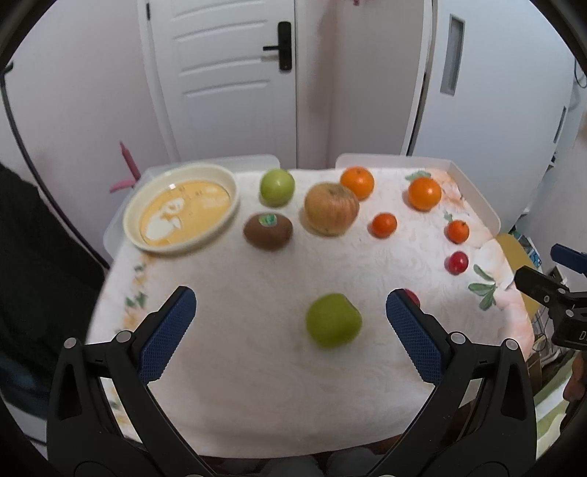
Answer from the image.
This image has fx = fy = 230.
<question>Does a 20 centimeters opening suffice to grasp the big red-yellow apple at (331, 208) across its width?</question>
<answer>yes</answer>
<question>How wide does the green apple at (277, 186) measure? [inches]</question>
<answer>around 2.1 inches</answer>
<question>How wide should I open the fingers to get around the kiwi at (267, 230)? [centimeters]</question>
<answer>around 6.5 centimeters</answer>
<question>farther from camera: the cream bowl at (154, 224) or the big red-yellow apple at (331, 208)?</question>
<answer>the cream bowl</answer>
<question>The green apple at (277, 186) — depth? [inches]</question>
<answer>around 12.7 inches</answer>
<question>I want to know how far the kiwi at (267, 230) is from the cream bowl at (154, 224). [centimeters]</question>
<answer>around 19.9 centimeters</answer>
